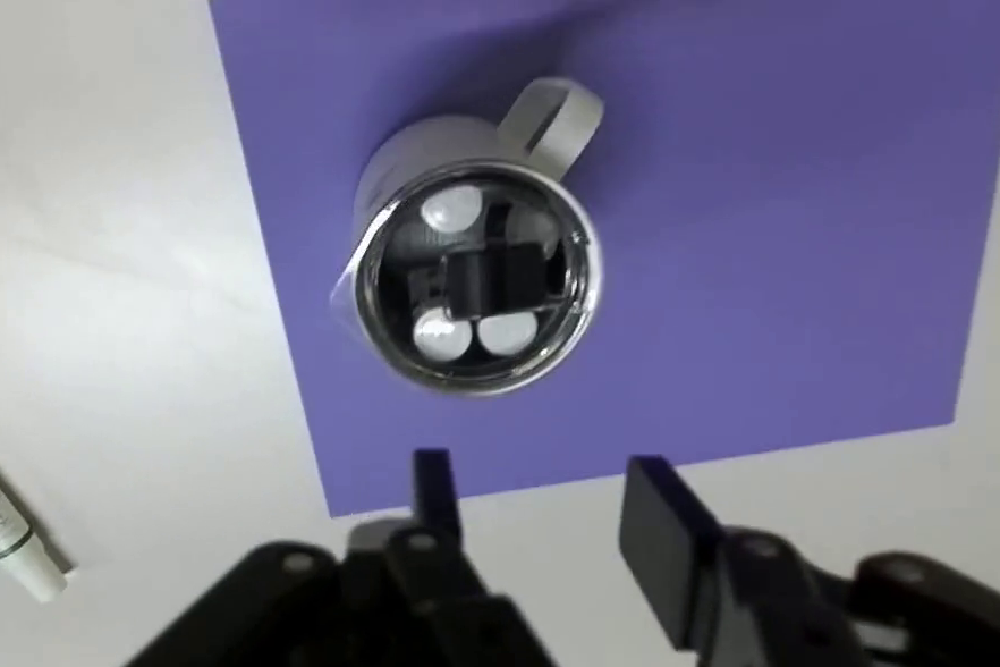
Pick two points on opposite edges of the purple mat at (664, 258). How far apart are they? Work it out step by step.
Actual size ≈ 33.0 cm
Endpoints: (269, 258), (982, 258)
Apparent size = 982 - 269 = 713 px
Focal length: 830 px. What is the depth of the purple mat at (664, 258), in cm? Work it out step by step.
Depth = focal length · actual size / apparent size = 830 · 33.0 / 713 = 38.4 cm
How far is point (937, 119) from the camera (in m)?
0.357
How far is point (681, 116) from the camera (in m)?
0.354
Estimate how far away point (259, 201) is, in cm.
36.5
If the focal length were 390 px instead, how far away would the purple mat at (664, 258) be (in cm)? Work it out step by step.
Depth = focal length · actual size / apparent size = 390 · 33.0 / 713 = 18.1 cm
